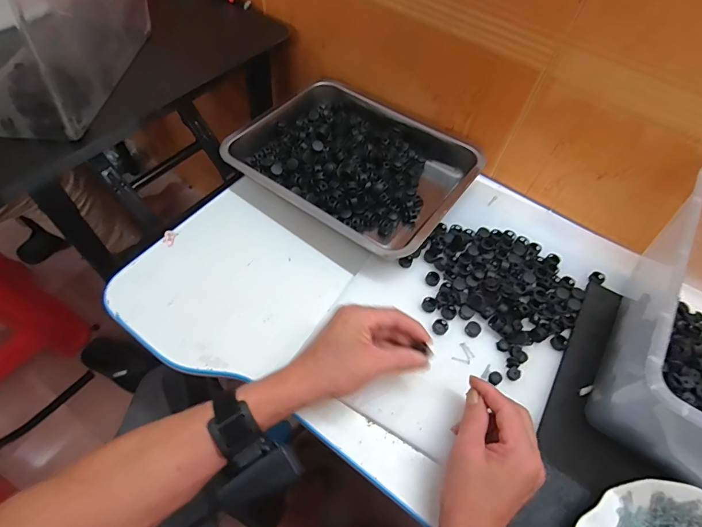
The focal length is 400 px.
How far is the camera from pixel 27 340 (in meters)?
0.987

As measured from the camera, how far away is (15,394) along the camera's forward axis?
1.024 metres

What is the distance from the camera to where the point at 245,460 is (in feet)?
1.127

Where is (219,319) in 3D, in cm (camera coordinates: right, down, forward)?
(-15.3, 6.6, 46.3)

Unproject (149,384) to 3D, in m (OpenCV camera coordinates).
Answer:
(-0.316, 0.190, 0.622)

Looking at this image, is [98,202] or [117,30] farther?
[98,202]

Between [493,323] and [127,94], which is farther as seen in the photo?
[127,94]

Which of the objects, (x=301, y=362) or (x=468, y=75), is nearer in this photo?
(x=301, y=362)

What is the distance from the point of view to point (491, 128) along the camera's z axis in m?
0.566

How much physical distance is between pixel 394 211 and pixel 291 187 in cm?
14.2

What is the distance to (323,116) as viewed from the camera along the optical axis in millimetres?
625

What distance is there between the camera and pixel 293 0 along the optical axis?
24.47 inches

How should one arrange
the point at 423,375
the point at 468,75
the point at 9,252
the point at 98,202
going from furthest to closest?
the point at 9,252, the point at 98,202, the point at 468,75, the point at 423,375

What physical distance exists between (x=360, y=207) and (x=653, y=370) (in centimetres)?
35.0

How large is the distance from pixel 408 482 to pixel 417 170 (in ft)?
1.349

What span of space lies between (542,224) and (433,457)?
343mm

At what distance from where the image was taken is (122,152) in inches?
55.56

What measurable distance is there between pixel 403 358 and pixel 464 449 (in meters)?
0.091

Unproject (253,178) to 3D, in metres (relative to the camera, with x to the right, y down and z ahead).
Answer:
(-0.137, -0.120, 0.559)

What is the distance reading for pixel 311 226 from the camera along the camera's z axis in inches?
20.61

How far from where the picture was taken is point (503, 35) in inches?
19.26

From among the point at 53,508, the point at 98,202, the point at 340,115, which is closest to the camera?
the point at 53,508

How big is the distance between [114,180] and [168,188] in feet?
2.672
